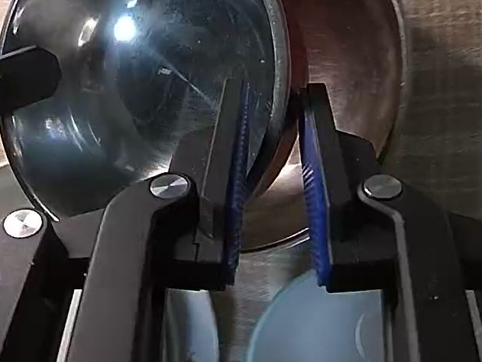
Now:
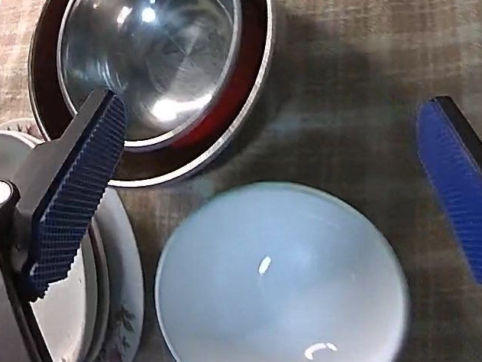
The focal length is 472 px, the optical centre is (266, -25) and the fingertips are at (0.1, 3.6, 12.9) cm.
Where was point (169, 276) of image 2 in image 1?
[267, 330]
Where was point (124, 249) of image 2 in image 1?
[195, 305]
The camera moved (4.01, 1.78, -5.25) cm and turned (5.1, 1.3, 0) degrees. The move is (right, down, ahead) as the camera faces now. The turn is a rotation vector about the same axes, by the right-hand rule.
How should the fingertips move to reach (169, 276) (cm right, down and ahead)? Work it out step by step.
In image 1: (267, 330)
Lens distortion: too large to triangulate
Estimated depth: about 17.7 cm
Right of the camera: about -4.4 cm
Down from the camera: about 13.5 cm
From the fingertips = (right, down, depth) - fingertips = (-4.4, 13.5, 17.7) - (0.1, 3.6, 12.9) = (-4.5, 9.9, 4.8) cm
Between the fingers? no
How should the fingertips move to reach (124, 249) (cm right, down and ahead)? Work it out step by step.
In image 1: (195, 305)
Lens distortion: too large to triangulate
Estimated depth: about 21.9 cm
Right of the camera: about -7.8 cm
Down from the camera: about 15.0 cm
From the fingertips = (right, down, depth) - fingertips = (-7.8, 15.0, 21.9) - (0.1, 3.6, 12.9) = (-7.9, 11.4, 9.0) cm
Between the fingers? no
